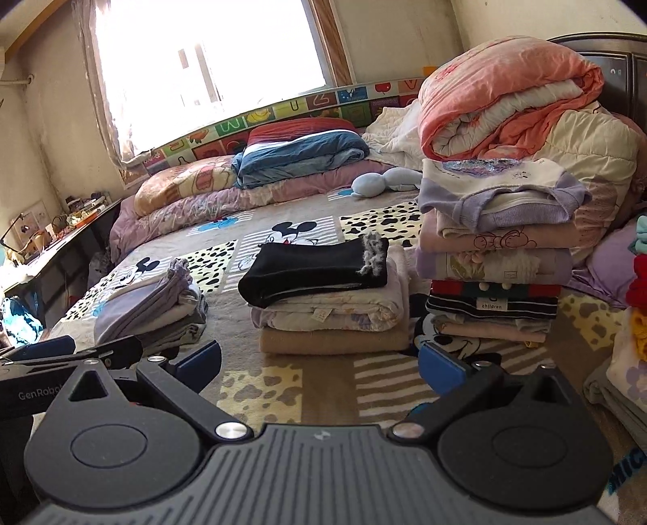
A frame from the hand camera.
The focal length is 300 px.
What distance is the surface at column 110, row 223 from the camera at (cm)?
About 173.0 cm.
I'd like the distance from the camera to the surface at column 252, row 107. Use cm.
About 146.9 cm.
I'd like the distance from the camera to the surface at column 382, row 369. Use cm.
About 42.3 cm.
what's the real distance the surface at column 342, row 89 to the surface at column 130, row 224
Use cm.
About 133.6 cm.
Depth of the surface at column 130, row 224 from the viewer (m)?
About 1.355 m.
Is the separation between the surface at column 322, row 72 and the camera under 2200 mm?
Yes.
